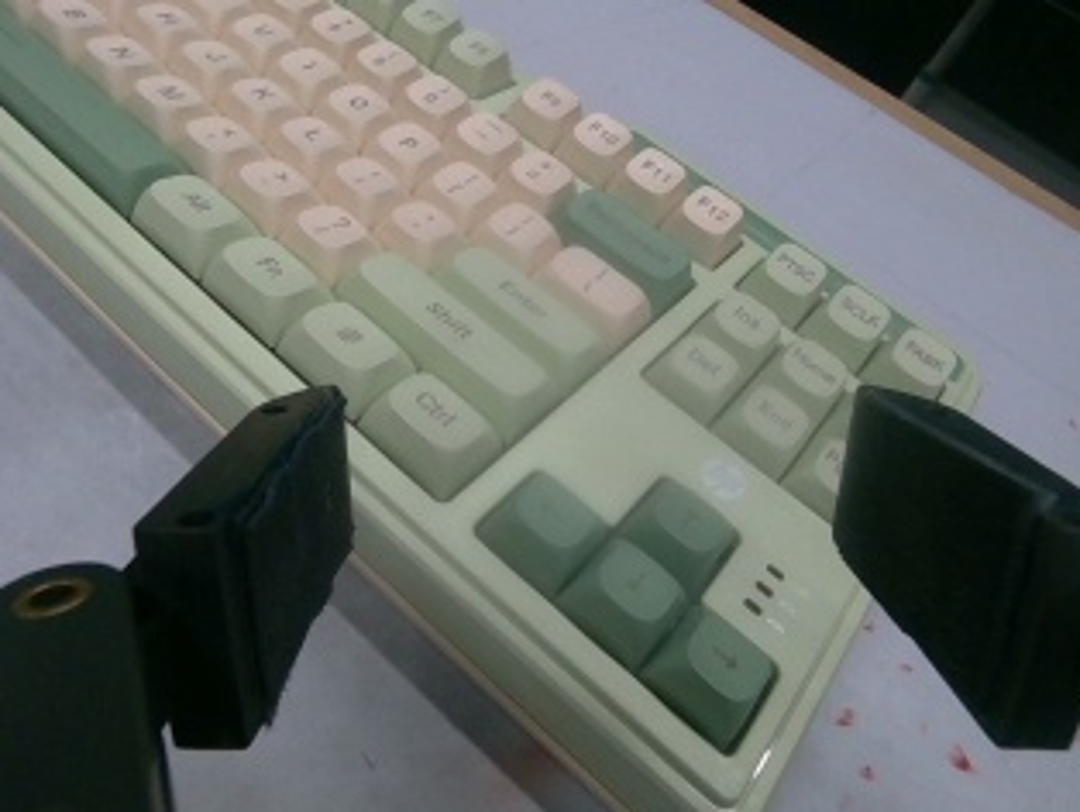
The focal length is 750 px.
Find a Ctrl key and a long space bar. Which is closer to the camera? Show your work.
Ctrl key: at (421, 424), depth ~ 13.9 cm
Long space bar: at (98, 139), depth ~ 16.2 cm
Compare the depths: 13.9 < 16.2
Closer to the camera: Ctrl key
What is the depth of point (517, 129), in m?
0.211
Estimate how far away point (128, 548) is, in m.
0.137
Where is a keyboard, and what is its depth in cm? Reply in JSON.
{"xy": [331, 201], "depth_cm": 17.5}
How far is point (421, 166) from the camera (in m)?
0.186
